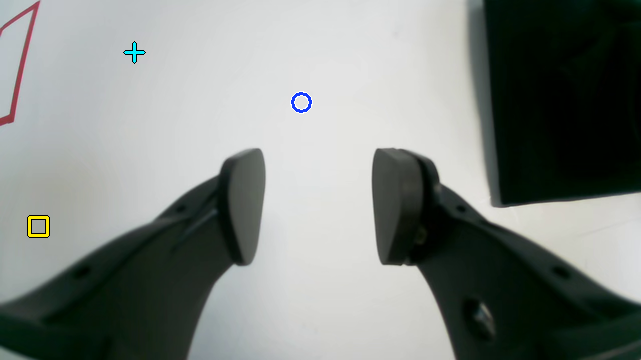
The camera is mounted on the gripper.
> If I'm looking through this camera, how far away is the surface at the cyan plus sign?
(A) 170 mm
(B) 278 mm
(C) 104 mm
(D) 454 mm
(B) 278 mm
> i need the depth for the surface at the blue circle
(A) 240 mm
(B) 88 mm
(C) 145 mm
(A) 240 mm
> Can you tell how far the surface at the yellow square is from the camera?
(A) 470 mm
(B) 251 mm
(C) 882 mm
(B) 251 mm
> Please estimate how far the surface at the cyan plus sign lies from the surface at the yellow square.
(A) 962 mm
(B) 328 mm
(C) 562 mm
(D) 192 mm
(D) 192 mm
